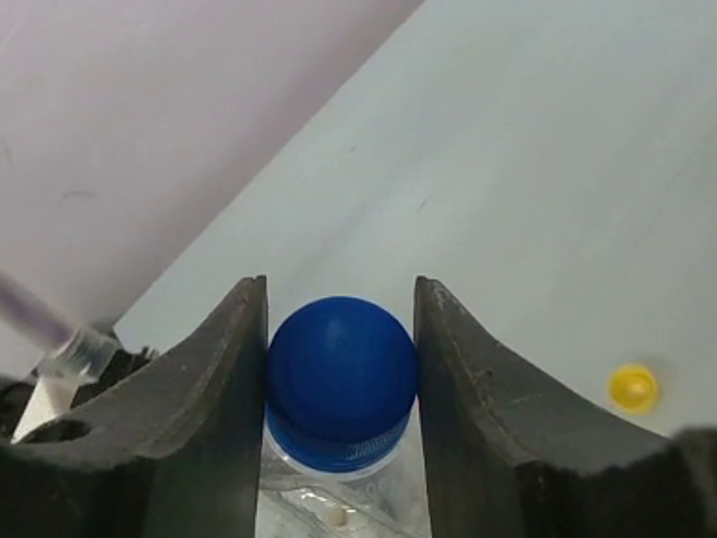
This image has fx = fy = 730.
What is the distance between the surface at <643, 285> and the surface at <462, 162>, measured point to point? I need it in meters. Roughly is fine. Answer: Around 0.23 m.
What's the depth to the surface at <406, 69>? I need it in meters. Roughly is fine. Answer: Around 0.81 m.
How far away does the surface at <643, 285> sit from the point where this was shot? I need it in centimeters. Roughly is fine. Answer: Around 51 cm.
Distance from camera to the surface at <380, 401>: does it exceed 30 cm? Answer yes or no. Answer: No.
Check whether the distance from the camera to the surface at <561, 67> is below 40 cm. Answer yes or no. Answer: No.
